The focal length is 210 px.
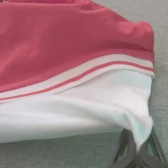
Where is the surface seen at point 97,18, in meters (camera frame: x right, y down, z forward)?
(0.011, -0.050, 0.173)

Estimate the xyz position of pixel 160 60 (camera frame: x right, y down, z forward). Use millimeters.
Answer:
(68, -22, 182)

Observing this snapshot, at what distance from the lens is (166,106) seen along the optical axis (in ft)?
0.464

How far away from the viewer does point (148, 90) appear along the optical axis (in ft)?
0.493

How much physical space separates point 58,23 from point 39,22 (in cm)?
1.5

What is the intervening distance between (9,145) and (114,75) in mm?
88

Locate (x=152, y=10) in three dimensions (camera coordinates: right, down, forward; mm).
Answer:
(87, -95, 272)

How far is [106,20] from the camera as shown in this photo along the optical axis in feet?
0.568

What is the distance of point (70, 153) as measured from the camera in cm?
13.5

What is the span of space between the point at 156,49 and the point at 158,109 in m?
0.077

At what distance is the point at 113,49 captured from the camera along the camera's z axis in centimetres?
17.4

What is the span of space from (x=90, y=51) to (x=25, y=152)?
8.9 centimetres

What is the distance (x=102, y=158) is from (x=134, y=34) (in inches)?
3.92

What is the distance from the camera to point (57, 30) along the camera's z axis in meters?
0.177

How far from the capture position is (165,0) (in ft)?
0.976

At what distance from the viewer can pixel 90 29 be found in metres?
0.174

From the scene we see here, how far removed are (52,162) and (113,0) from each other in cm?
27.4

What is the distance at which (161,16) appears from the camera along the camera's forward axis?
251 mm
